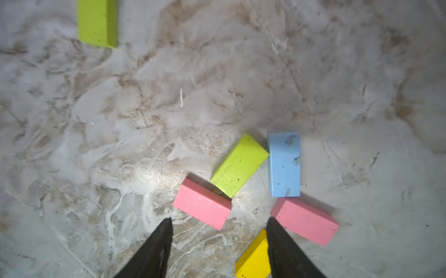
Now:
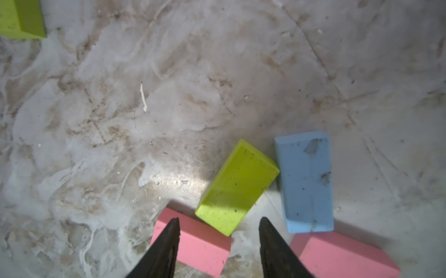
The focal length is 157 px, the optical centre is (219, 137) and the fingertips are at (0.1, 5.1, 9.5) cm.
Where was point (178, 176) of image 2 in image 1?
[198, 155]
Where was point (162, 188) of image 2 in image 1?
[185, 163]
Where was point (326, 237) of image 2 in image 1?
[294, 200]
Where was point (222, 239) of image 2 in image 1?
[225, 202]
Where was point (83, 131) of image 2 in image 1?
[131, 116]
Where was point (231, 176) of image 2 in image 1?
[237, 155]
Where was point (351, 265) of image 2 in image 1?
[309, 221]
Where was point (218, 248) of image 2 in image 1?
[223, 207]
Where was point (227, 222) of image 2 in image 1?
[231, 187]
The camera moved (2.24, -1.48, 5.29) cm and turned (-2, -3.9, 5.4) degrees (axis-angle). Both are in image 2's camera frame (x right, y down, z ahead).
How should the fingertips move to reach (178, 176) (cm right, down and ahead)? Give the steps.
In image 1: (198, 155)
Lens distortion: small
Corrected for the turn = (198, 155) rotated by (2, 3.9, -5.4) degrees = (210, 151)
Parallax in x = 210 - 178 = 32 px
Pixels from centre = 210 - 219 = -9 px
Depth = (focal length * move right - pixels from centre * move ahead) / parallax = (157 * 2.24 - (-9) * 5.29) / 32 = (351.68 - (-47.61)) / 32 = 399.29 / 32 = 12.5 cm
Right of the camera ~ -3.3 cm
Down from the camera ~ 2.9 cm
Offset = (right, down, depth) - fingertips = (-3.3, 2.9, 12.5) - (0.1, 5.1, 9.5) = (-3.4, -2.2, 3.0) cm
Would closing now pinch that exact spot? no
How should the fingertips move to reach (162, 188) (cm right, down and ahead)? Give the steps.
In image 1: (185, 163)
Lens distortion: small
Corrected for the turn = (185, 163) rotated by (2, 3.9, -5.4) degrees = (198, 160)
Parallax in x = 198 - 162 = 36 px
Pixels from centre = 198 - 219 = -21 px
Depth = (focal length * move right - pixels from centre * move ahead) / parallax = (157 * 2.24 - (-21) * 5.29) / 36 = (351.68 - (-111.09)) / 36 = 462.77 / 36 = 12.9 cm
Right of the camera ~ -4.7 cm
Down from the camera ~ 3.9 cm
Offset = (right, down, depth) - fingertips = (-4.7, 3.9, 12.9) - (0.1, 5.1, 9.5) = (-4.8, -1.2, 3.4) cm
Would closing now pinch that exact spot? no
